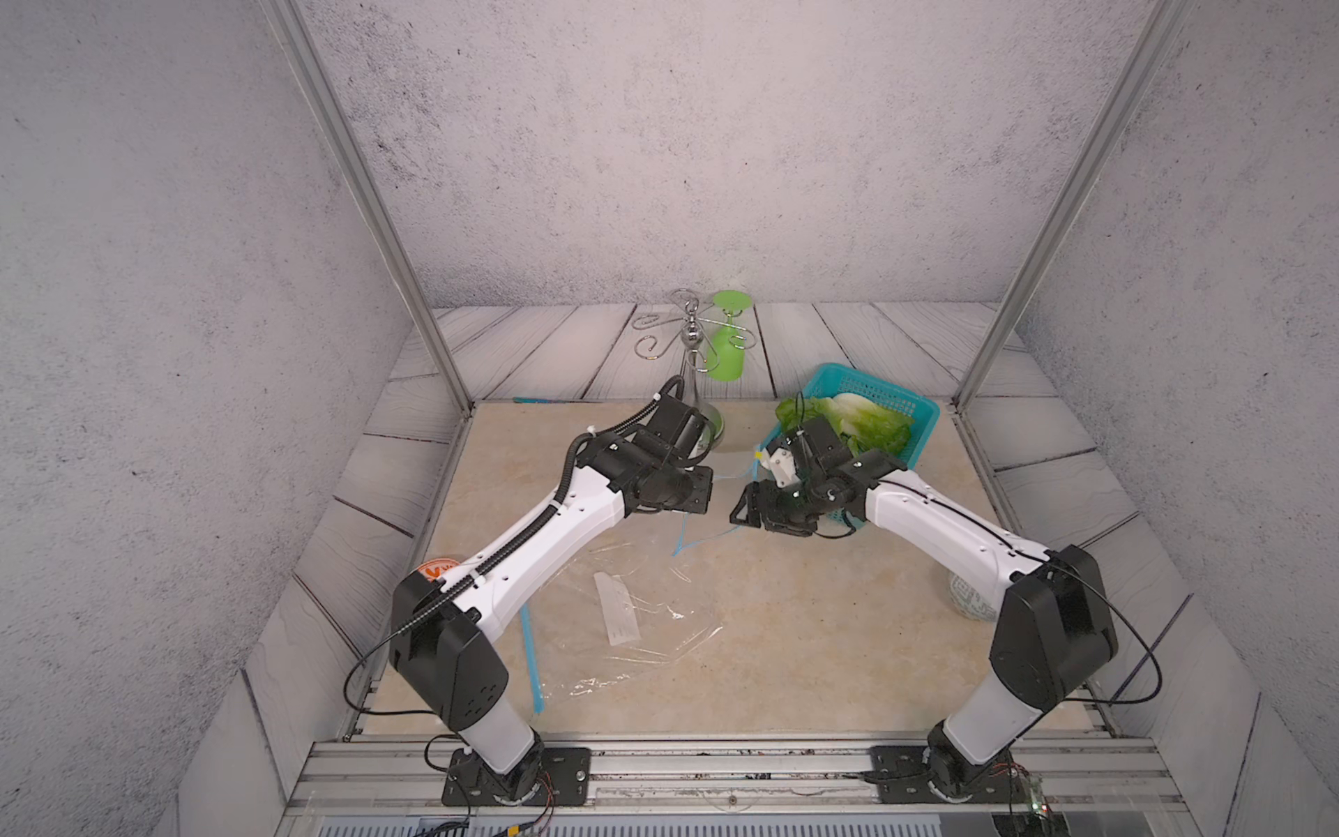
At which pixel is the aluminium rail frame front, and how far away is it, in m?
(1151, 799), 0.726 m
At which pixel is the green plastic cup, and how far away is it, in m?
(725, 351), 1.083 m
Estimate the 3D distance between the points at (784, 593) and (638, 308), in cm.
63.1
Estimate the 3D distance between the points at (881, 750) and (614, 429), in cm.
60.8
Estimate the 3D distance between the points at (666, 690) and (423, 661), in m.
0.46
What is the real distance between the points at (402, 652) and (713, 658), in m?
0.52
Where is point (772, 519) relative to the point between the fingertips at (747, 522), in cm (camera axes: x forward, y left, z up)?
-10.6, -2.2, 2.0
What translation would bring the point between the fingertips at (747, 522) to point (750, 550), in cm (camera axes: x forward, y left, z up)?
12.9, -2.0, -7.2
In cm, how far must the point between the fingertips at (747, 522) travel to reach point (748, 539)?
16.1
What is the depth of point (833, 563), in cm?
97.1
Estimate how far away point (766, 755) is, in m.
0.78
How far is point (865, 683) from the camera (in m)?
0.83
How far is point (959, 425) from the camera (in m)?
1.22
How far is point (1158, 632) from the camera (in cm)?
76.8
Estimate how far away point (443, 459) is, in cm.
119.4
